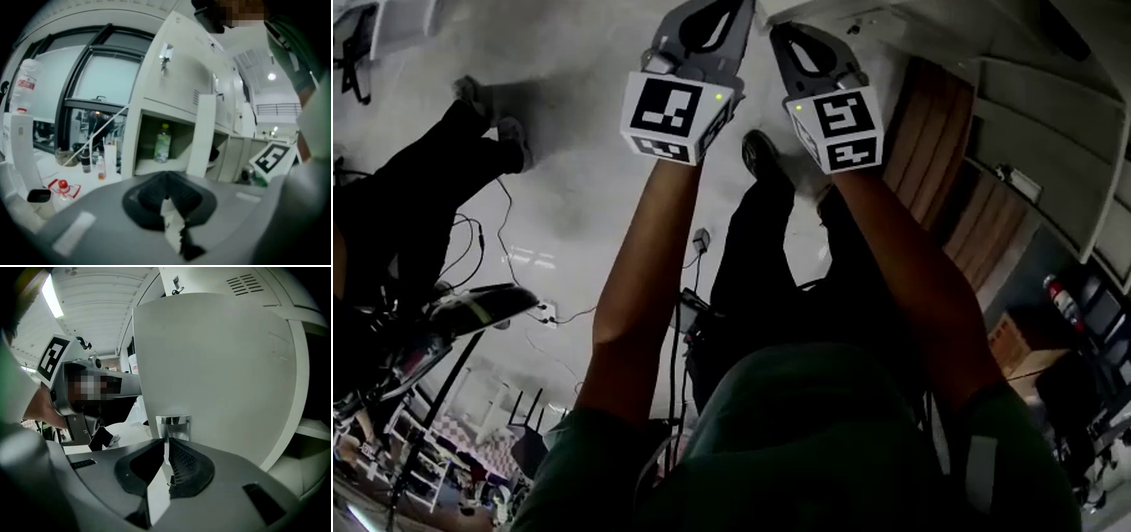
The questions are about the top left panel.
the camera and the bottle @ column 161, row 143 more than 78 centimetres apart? no
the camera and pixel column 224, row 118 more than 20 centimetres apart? yes
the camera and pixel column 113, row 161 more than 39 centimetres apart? yes
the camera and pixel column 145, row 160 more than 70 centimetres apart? no
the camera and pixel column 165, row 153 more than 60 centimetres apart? no
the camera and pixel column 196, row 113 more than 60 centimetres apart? no
